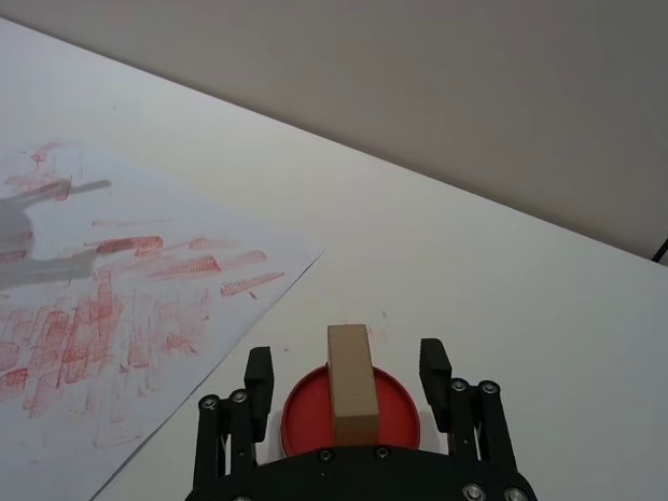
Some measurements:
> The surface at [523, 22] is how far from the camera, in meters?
0.292
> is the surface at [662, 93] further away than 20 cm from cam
yes
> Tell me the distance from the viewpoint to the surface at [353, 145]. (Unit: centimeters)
40.8
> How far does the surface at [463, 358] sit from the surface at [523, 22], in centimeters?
23.6
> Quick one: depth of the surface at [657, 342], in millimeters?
253
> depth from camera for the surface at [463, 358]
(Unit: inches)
9.3
